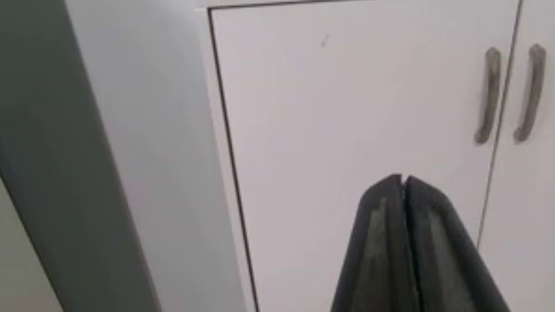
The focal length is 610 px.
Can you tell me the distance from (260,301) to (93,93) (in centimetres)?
34.3

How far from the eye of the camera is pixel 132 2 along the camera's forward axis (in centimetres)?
73.8

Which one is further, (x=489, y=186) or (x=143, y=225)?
(x=143, y=225)

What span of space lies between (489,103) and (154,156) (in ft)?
1.568

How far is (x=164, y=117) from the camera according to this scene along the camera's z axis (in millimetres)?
819

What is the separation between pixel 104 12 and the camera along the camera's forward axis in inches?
29.20

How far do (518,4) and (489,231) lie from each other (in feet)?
0.800

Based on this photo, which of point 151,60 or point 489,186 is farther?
point 151,60

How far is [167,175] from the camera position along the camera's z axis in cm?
86.7

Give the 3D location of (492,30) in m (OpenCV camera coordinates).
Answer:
(0.179, -0.103, 0.495)

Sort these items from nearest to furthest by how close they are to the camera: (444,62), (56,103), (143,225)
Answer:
(444,62), (56,103), (143,225)

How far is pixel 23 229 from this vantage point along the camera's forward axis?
573mm

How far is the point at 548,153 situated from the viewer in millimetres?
568

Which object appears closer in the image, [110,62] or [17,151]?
[17,151]

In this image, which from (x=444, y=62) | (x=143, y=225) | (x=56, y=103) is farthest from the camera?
(x=143, y=225)

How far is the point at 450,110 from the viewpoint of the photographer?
0.535 m

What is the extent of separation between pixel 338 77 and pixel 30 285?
360 mm

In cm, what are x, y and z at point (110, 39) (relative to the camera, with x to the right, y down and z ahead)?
(-19.2, -13.3, 76.1)

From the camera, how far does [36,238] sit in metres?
0.586

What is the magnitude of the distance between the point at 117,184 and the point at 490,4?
557 millimetres

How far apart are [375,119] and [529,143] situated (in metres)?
0.157

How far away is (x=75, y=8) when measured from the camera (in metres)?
0.741

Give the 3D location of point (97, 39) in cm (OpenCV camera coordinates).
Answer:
(-20.6, -13.3, 76.1)
